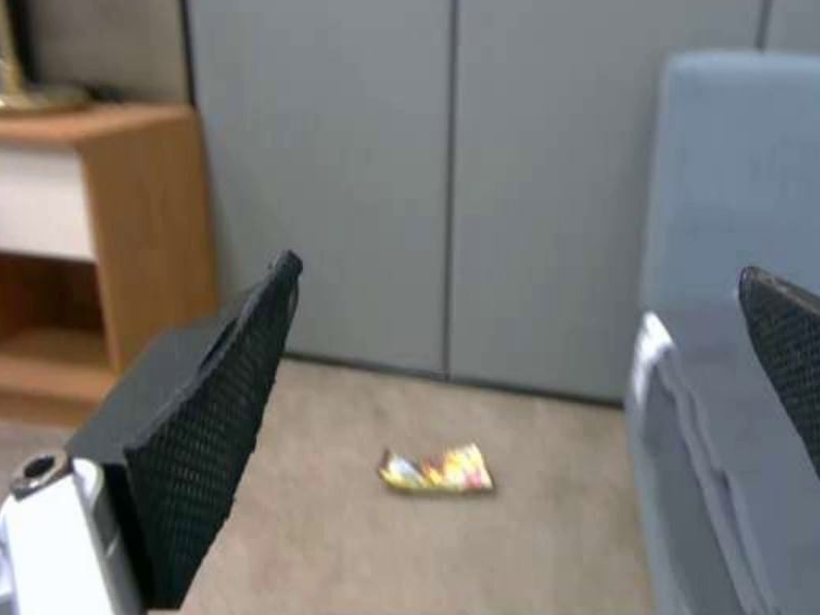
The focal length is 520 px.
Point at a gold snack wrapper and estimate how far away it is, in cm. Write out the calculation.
Position in the image: (458, 471)
Endpoints: (378, 472), (485, 467)
Size in pixels = sqrt((485 - 378)^2 + (472 - 467)^2) = 107 px
True size ≈ 18.7 cm
Depth = focal length * true size / size in pixels = 520 * 18.7 / 107 = 90.9 cm
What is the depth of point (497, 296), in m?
1.121
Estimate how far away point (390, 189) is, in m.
1.096
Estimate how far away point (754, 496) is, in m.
0.417
